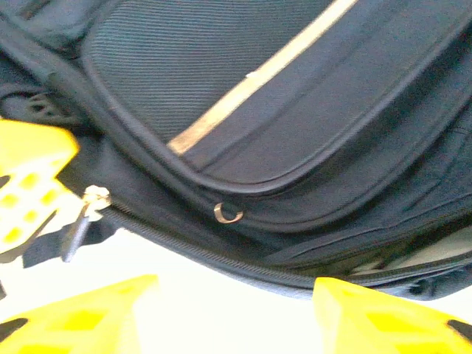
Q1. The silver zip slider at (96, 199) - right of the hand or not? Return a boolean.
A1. False

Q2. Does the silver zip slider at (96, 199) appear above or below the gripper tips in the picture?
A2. Above

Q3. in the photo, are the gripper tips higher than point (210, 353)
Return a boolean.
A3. True

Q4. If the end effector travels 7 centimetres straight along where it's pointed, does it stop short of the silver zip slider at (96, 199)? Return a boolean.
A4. False

